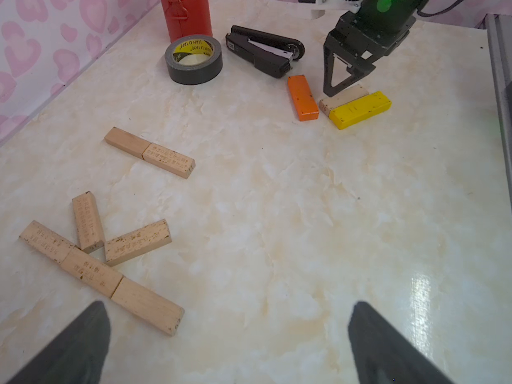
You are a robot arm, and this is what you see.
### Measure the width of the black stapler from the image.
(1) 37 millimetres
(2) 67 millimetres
(2)

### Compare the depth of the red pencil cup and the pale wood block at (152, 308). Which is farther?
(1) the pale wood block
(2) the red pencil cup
(2)

